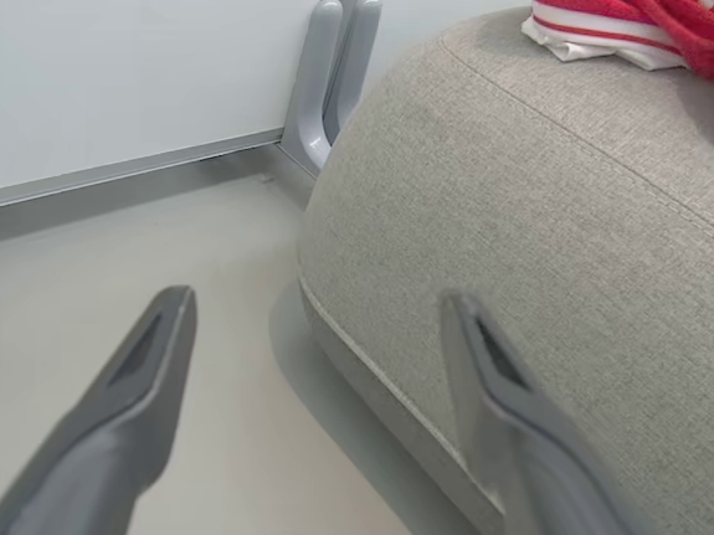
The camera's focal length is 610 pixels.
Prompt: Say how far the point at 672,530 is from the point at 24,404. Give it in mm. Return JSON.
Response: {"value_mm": 453}

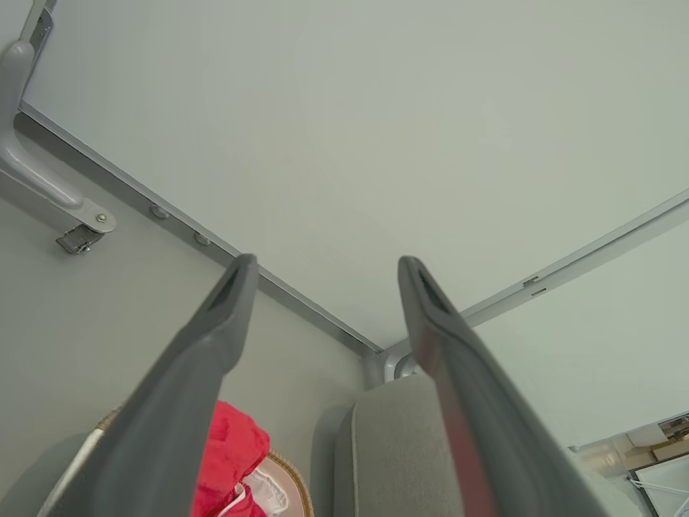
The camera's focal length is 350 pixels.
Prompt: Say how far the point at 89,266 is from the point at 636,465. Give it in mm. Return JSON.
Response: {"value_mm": 5071}

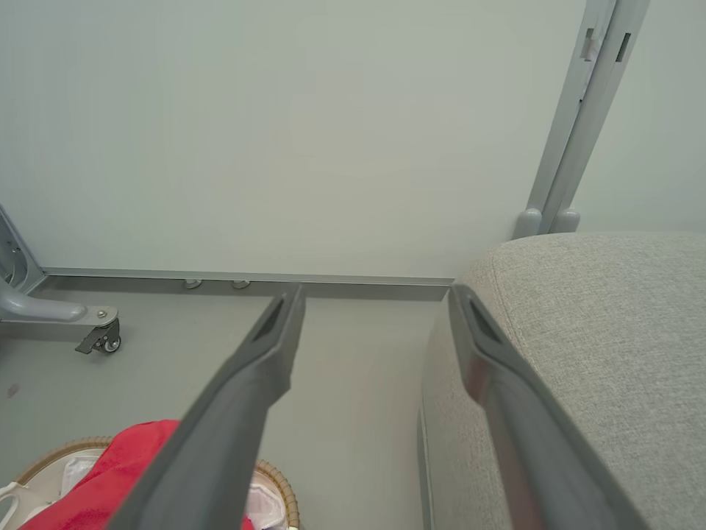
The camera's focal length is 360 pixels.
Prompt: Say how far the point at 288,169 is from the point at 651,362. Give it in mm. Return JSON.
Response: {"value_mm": 528}

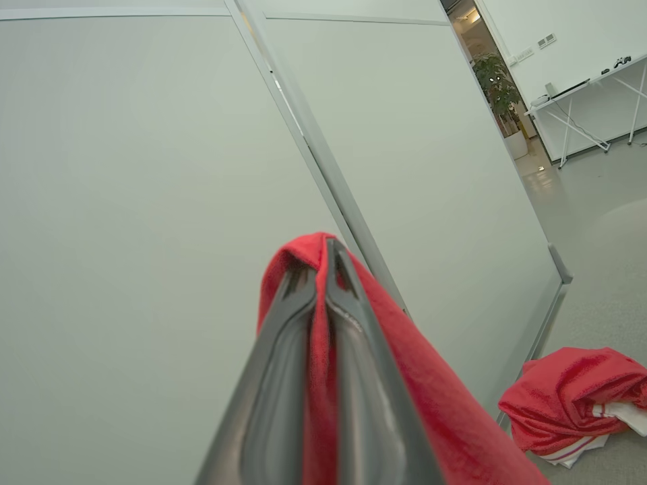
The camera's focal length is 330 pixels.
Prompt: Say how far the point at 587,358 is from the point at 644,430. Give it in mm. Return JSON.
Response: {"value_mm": 97}

